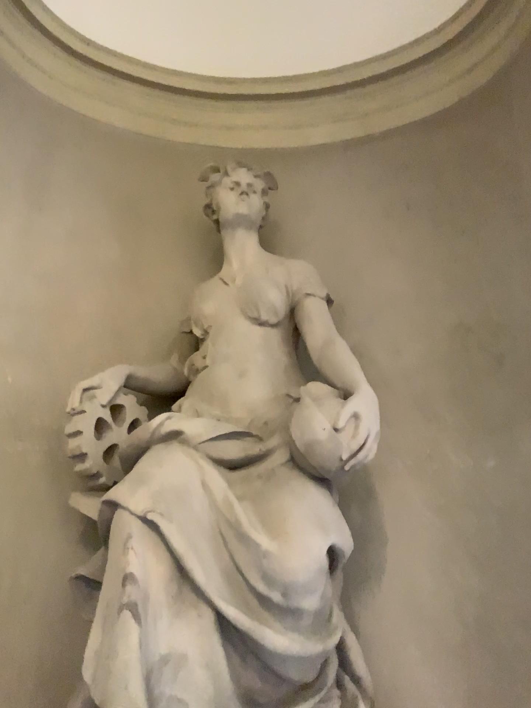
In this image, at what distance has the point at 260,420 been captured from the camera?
105 inches

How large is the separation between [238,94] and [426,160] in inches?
58.4

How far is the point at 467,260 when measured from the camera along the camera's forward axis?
3.35m

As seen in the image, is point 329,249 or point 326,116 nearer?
point 329,249

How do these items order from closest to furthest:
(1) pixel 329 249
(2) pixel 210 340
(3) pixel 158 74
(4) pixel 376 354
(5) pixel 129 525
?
(5) pixel 129 525
(2) pixel 210 340
(4) pixel 376 354
(1) pixel 329 249
(3) pixel 158 74

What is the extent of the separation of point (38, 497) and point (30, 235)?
5.01 feet

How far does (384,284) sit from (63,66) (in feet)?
8.44

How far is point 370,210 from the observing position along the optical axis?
3.84 m

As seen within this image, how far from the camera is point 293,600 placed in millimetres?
2100

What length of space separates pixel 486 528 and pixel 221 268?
2.01 metres

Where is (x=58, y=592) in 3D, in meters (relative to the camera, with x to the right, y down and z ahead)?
(-1.07, 1.23, 3.03)

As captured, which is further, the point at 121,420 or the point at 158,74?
the point at 158,74

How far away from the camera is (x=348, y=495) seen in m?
3.27

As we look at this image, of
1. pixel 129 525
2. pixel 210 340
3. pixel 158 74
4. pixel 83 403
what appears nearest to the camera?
pixel 129 525

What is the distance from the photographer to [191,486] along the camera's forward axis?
7.30ft

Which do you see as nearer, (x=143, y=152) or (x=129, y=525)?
(x=129, y=525)

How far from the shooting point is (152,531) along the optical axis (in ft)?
6.61

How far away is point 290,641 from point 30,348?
7.07 ft

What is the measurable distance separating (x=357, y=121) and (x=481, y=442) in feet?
7.80

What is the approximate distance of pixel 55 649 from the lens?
116 inches

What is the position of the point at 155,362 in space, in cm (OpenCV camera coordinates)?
(-67, 6, 355)

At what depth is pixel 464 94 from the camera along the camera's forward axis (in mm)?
3676

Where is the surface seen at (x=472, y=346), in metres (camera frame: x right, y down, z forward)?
(1.12, -0.03, 3.19)
